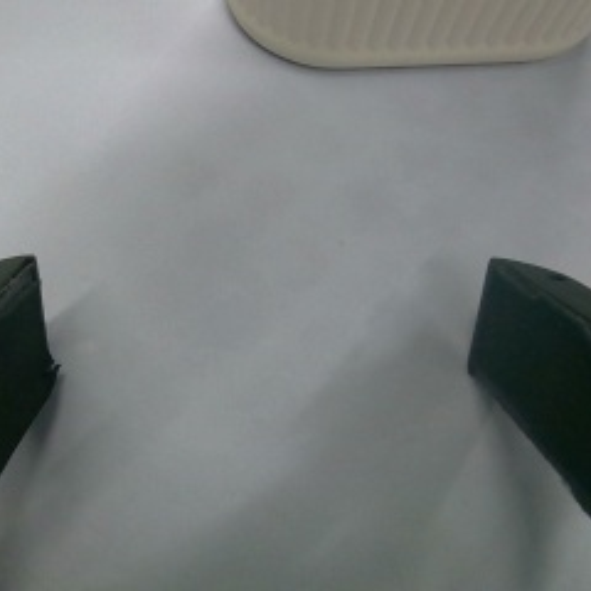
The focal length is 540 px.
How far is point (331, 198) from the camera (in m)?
0.120
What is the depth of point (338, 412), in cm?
10.0
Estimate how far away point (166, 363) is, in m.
0.104
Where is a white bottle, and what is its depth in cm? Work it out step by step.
Location: (328, 33)
Edge pixels: (249, 34), (587, 34)
Apparent size = 587 - 249 = 338 px
Physical size ≈ 8.7 cm
Distance = focal length * physical size / apparent size = 540 * 8.7 / 338 = 13.9 cm
